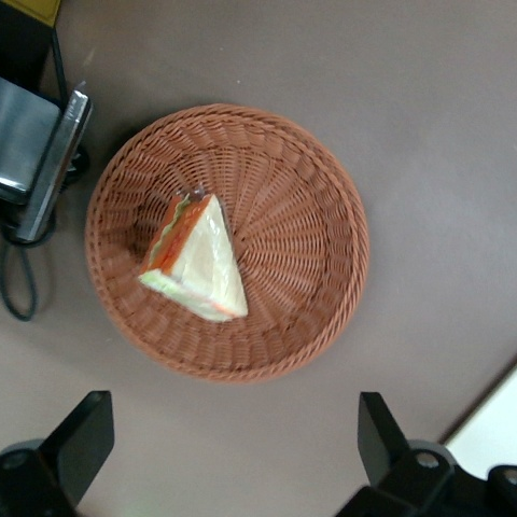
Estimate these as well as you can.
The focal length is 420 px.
right or left: where does the sandwich have to go to get to the round reddish-brown basket at pixel [299, 311]? Return JSON.
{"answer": "right"}

Check this for me: is the round reddish-brown basket at pixel [299, 311] wider than 10 centimeters? Return JSON.
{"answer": true}

